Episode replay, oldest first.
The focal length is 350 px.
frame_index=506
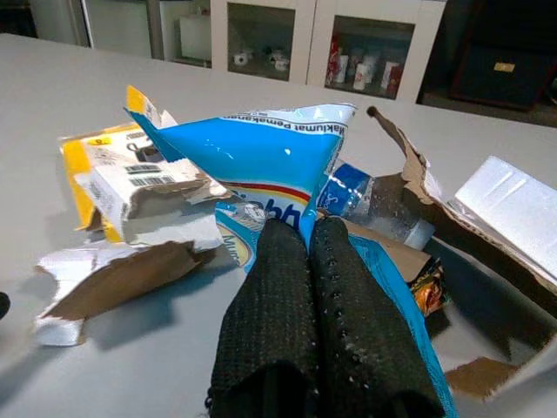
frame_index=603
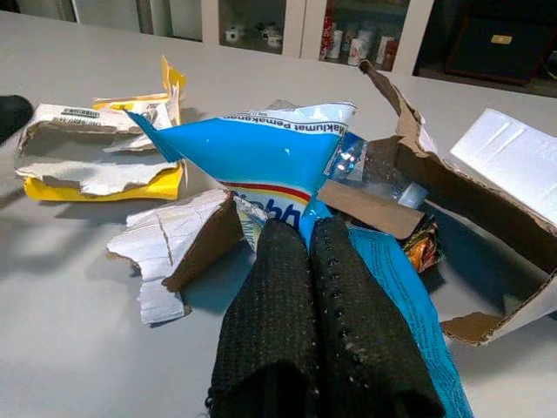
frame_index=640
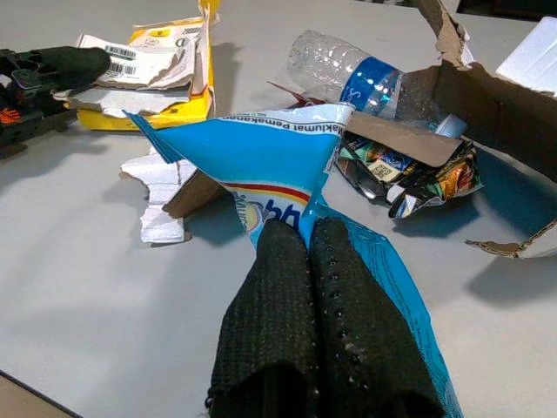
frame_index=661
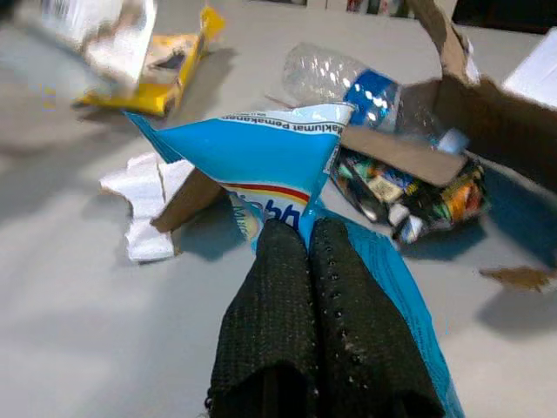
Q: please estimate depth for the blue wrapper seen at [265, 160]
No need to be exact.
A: about 10 cm
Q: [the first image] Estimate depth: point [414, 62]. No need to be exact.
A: about 111 cm
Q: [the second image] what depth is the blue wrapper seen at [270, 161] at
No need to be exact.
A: about 10 cm
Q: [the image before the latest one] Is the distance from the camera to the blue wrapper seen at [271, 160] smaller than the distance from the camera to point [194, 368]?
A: yes
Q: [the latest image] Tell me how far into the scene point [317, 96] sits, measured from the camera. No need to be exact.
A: about 28 cm
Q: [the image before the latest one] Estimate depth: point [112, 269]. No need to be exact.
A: about 20 cm
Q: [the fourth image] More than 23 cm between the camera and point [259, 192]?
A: no
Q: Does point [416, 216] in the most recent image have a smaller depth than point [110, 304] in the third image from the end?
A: yes
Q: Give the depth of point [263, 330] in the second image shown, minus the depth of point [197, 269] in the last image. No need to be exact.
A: -14 cm
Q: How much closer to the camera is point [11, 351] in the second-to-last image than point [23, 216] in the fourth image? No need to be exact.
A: 6 cm
